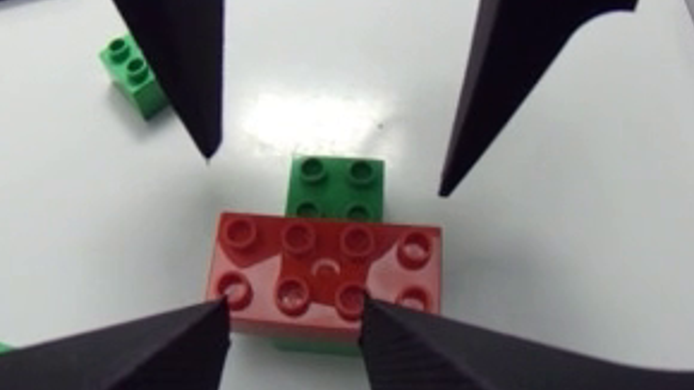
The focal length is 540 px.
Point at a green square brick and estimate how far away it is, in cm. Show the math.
Pixel: (333, 183)
Opposite edges: (289, 185), (382, 190)
Size in the image = sqrt((382 - 289)^2 + (190 - 185)^2) = 93 px
Physical size: about 3.0 cm
Depth = focal length * physical size / size in the image = 540 * 3.0 / 93 = 17.4 cm
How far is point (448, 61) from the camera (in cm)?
22.5
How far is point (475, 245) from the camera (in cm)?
18.3
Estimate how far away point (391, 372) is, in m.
0.089
